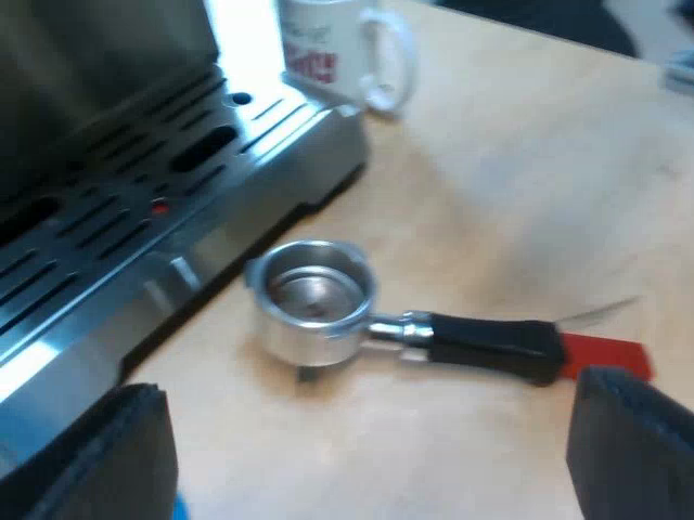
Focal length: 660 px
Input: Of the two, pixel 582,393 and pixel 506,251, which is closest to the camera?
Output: pixel 582,393
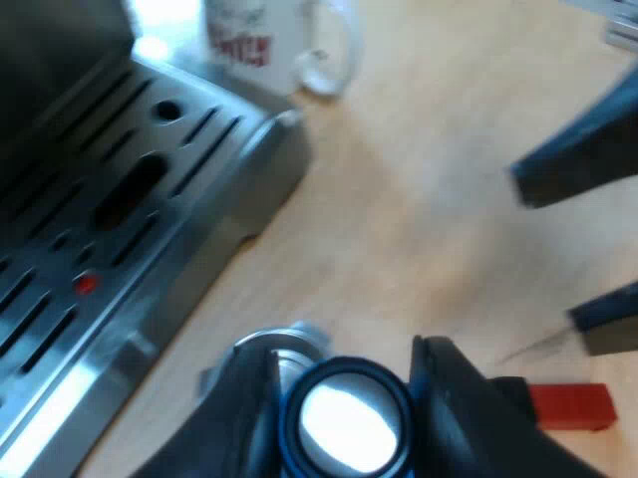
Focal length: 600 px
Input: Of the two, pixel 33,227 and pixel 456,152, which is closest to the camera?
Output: pixel 33,227
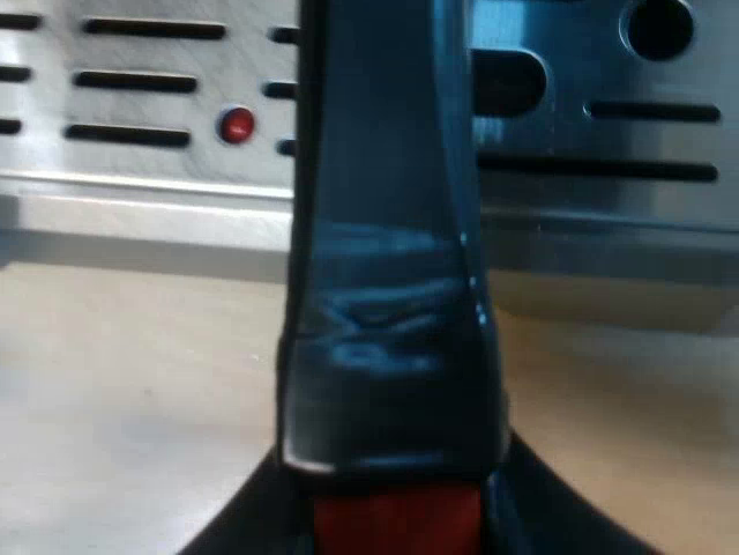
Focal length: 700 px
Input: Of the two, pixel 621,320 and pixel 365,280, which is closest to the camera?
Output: pixel 365,280
